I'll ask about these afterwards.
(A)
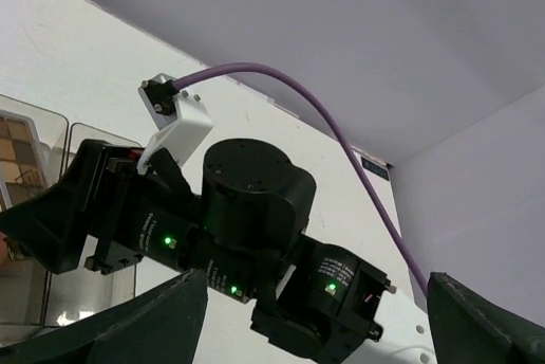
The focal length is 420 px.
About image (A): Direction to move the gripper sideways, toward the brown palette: left.
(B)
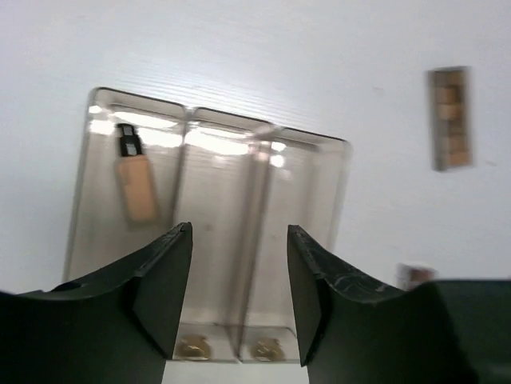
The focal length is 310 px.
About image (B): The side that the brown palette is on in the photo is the right.
